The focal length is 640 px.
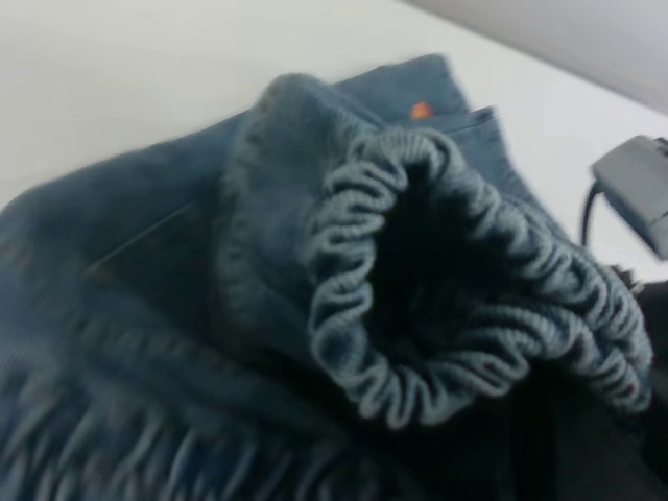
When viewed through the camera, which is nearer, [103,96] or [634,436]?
[634,436]

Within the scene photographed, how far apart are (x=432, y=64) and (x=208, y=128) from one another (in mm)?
218

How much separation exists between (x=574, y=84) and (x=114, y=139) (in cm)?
47.6

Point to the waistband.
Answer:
(470,313)

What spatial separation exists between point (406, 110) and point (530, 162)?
14.1 cm

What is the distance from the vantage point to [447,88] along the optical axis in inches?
19.74

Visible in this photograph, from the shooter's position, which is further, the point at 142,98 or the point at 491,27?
the point at 491,27

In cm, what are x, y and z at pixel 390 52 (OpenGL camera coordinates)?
(3.7, 15.4, -48.1)

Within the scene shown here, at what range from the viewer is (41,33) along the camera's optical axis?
32.1 cm

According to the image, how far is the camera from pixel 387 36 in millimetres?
484

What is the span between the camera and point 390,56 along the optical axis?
479 mm

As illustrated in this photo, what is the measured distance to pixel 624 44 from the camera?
723mm

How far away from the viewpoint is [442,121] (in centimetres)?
48.5

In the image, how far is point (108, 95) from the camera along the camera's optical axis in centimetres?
33.3

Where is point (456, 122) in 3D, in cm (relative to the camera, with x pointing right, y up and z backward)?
(8.9, 10.5, -49.4)

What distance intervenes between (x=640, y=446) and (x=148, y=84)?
0.318 meters

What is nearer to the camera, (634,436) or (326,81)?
(634,436)

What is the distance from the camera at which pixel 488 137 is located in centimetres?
51.3
